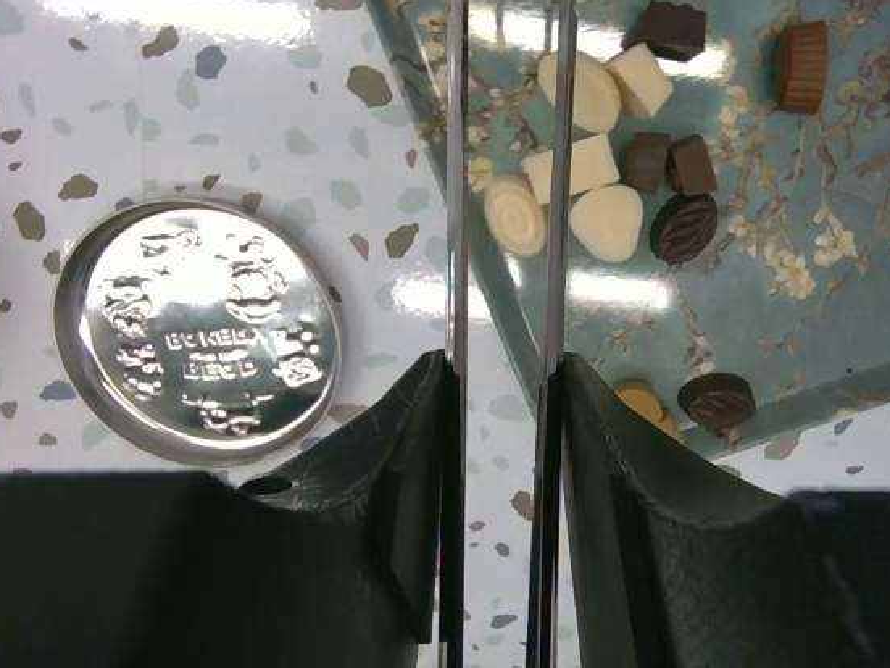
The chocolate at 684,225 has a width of 34 mm.
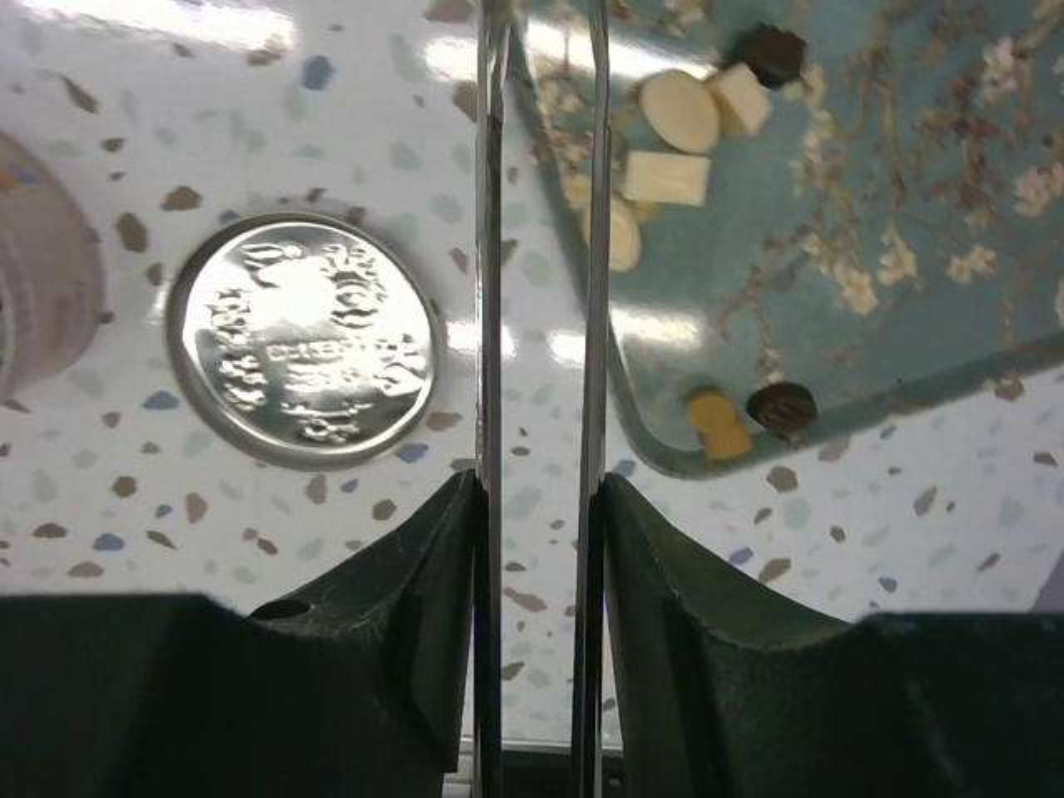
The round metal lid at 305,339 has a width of 136 mm.
